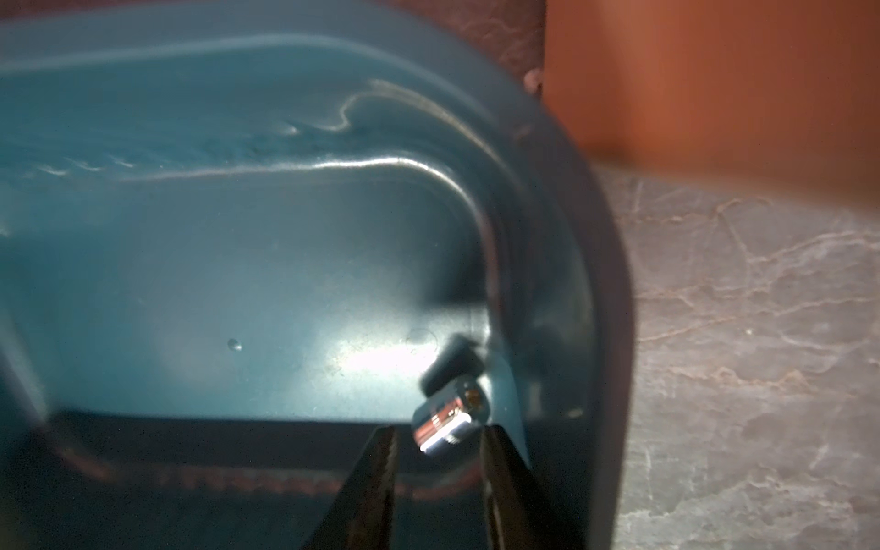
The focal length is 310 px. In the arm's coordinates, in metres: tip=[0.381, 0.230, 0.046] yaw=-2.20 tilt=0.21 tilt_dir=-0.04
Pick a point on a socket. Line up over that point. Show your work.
Socket: pixel (447, 418)
Where the gripper would land: (442, 396)
Gap right in the image ≈ 0.002 m
Gap up in the image ≈ -0.006 m
Image right, in the arm's axes = (cos(yaw), sin(yaw)) = (cos(-2.20), sin(-2.20)) = (-0.589, -0.808)
Image up, in the arm's axes = (-sin(yaw), cos(yaw)) = (0.808, -0.589)
Move = gap right × image right + gap up × image up = 0.002 × (-0.589, -0.808) + (-0.006) × (0.808, -0.589) = (-0.006, 0.002) m
New position = tip + move = (0.381, 0.230) + (-0.006, 0.002) = (0.375, 0.232) m
Distance to move = √((-0.006)² + 0.002²) = 0.006 m
Lined up before moving (within 0.02 m)? 0.006 < 0.02, so yes
